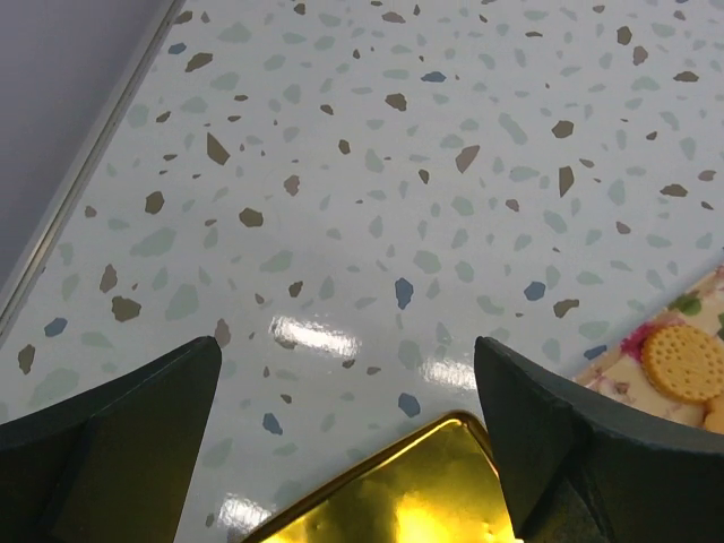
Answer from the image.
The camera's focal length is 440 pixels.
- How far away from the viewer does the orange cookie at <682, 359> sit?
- 265 mm from the camera.
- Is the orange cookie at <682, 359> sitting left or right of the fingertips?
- Easy: right.
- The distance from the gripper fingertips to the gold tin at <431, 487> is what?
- Roughly 155 mm.
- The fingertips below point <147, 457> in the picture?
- No.
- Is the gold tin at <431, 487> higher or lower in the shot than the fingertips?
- The gold tin at <431, 487> is lower in the shot.
